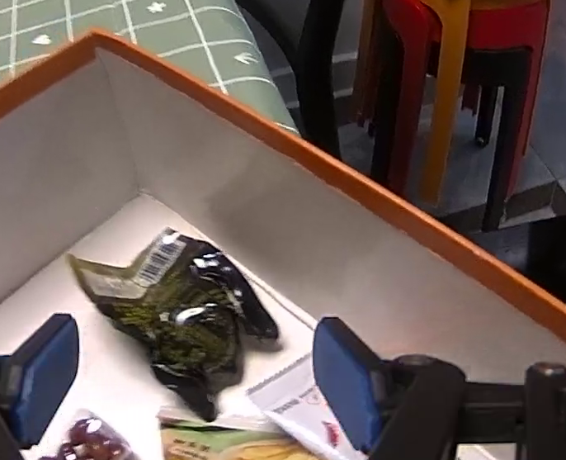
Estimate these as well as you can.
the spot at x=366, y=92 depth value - 117.3 centimetres.
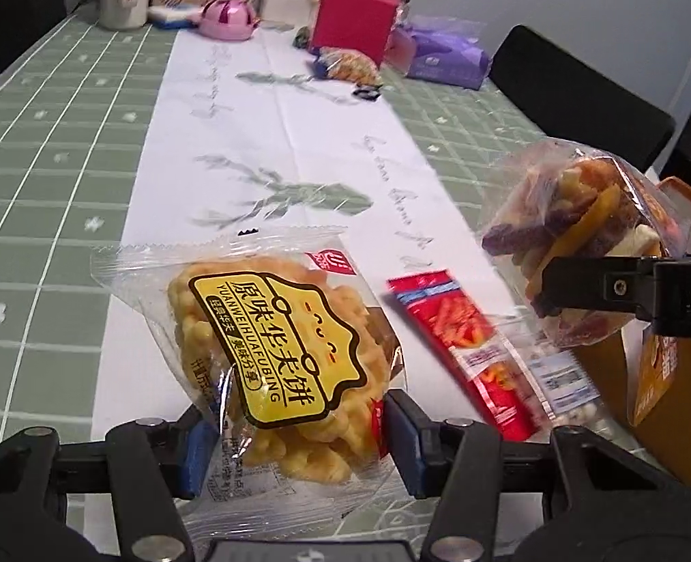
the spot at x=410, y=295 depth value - 34.9 centimetres.
